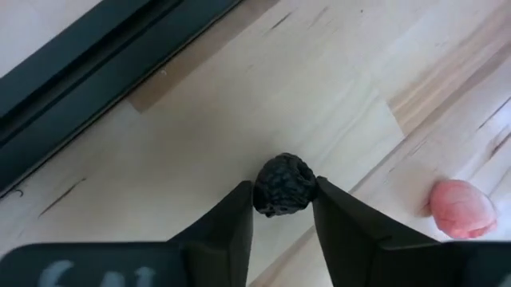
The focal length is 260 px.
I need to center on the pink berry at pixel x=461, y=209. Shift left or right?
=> I'd say right.
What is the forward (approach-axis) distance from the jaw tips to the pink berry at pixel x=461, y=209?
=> Looks like 0.8 centimetres.
